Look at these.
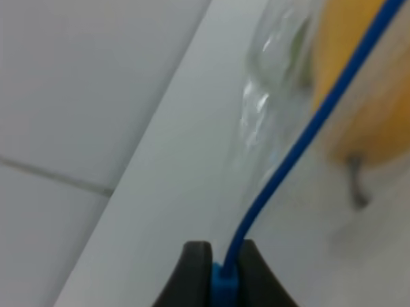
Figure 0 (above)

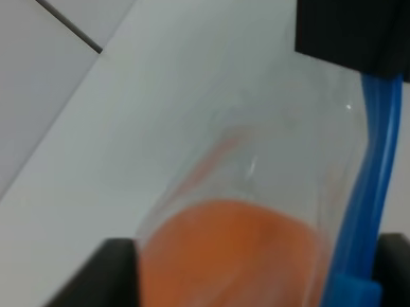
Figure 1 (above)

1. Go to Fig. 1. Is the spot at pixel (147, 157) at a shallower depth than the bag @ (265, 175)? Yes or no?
no
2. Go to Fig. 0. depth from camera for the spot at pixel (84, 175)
about 19.8 inches
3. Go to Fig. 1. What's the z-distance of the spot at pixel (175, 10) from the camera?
about 19.6 inches
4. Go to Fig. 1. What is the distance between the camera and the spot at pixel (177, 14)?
about 19.3 inches
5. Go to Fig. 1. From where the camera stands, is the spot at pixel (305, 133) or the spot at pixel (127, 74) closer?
the spot at pixel (305, 133)
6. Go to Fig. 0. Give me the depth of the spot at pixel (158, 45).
about 19.3 inches
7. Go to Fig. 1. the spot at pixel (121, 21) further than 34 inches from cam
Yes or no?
no
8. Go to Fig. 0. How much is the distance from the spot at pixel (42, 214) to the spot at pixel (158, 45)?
about 8.3 inches
